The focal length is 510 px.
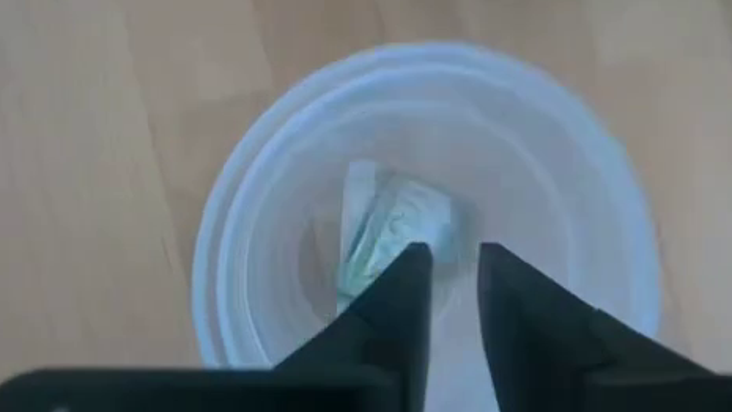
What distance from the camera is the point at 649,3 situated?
0.223 m

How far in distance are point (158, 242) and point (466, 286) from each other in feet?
0.377

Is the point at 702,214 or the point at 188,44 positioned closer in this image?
the point at 188,44

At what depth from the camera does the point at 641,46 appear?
0.725ft

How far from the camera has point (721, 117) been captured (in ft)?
0.735

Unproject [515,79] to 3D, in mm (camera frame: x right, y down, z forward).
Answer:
(36, -30, 120)

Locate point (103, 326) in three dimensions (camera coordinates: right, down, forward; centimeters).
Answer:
(-9.0, 4.1, 18.2)

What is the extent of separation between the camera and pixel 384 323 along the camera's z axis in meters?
0.072

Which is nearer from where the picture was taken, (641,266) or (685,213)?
(641,266)

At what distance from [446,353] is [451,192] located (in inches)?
2.43

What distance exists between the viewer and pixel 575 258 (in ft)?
0.459

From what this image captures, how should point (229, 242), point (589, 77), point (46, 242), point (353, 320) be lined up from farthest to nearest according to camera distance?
point (589, 77)
point (46, 242)
point (229, 242)
point (353, 320)

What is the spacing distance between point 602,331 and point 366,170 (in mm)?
133

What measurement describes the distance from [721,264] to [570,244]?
5.06 inches

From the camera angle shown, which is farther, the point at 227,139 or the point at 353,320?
the point at 227,139

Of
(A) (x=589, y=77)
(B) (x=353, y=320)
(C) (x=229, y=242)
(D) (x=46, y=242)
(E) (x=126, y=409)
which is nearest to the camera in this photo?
(E) (x=126, y=409)

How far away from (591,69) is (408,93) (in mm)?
128

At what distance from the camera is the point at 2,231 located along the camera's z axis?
0.592ft

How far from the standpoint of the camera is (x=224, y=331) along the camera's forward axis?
10.6 cm

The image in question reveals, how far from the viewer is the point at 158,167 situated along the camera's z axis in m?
0.189

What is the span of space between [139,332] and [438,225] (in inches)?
4.45

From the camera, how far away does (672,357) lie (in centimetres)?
6.1

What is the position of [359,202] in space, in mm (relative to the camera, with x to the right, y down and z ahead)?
(-2, -2, 193)
